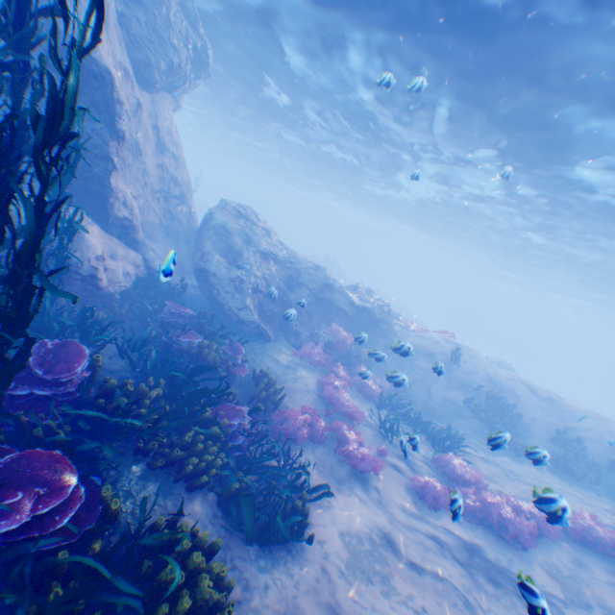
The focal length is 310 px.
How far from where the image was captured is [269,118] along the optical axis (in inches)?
960

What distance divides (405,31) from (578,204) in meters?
13.4

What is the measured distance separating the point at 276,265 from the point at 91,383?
426 inches

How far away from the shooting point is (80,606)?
10.4 feet

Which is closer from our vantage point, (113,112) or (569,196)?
(113,112)

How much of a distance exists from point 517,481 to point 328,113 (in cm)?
2083

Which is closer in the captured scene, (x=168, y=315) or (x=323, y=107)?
(x=168, y=315)

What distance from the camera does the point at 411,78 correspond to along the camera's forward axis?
40.5 ft

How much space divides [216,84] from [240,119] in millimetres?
6118

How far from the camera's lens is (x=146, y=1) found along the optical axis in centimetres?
1115

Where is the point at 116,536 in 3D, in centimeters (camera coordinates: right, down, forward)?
(-256, 308, 413)

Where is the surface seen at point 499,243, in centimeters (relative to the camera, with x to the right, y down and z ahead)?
(1966, -655, 3153)

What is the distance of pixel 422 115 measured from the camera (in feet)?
48.0

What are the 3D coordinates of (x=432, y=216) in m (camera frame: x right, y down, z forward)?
(13.22, -9.57, 32.41)

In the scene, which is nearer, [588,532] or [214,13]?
[588,532]

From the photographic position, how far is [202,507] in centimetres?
565

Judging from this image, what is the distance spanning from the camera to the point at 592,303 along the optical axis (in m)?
40.8

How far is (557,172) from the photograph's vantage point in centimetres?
1441

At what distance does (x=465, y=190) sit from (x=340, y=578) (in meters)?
23.1

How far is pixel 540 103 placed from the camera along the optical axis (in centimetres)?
1071

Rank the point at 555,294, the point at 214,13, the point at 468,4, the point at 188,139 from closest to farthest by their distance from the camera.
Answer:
the point at 468,4 → the point at 214,13 → the point at 555,294 → the point at 188,139

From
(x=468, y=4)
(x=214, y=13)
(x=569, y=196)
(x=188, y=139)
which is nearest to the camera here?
(x=468, y=4)

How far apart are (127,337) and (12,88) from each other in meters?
5.15
